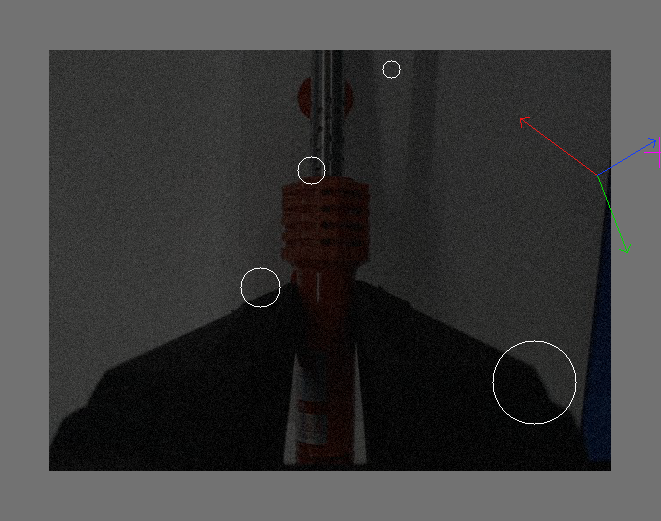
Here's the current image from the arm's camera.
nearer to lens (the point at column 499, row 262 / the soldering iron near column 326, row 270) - the soldering iron near column 326, row 270
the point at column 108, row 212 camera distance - 20.7 cm
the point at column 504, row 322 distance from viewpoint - 23.1 cm
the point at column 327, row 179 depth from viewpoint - 14.8 cm
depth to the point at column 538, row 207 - 22.2 cm
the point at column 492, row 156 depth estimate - 21.6 cm
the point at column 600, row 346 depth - 24.0 cm
